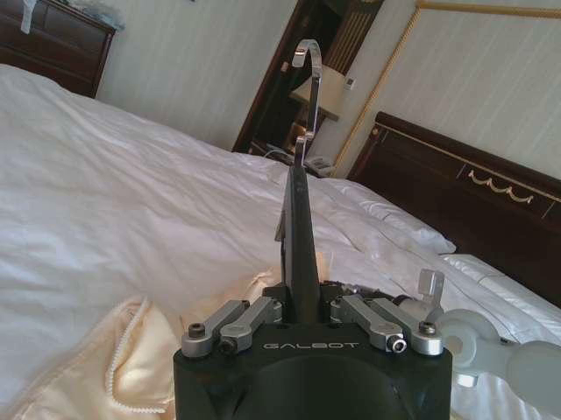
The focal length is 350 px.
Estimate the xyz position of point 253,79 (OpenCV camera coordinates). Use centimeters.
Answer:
(-31.2, -149.3, 379.6)

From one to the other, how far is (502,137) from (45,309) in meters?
2.227

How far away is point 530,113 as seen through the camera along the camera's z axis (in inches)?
72.69

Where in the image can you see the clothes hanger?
(300, 150)

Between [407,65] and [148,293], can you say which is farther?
[407,65]

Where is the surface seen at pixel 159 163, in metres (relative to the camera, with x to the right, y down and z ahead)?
(-0.377, -0.159, 1.064)

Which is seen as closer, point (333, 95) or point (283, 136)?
point (333, 95)

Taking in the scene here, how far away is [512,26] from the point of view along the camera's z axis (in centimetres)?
199.1

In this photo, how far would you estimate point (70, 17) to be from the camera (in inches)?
91.90

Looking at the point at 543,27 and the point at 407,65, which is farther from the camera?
the point at 407,65

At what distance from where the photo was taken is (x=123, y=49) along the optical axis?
3.016 m

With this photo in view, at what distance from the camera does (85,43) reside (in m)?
2.450

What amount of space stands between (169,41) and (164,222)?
10.110 ft

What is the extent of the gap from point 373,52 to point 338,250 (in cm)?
225.3

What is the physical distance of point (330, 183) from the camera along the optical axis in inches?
84.79

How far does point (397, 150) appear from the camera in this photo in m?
2.369

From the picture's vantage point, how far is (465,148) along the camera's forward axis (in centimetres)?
202.5

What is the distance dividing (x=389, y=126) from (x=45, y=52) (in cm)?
244.1
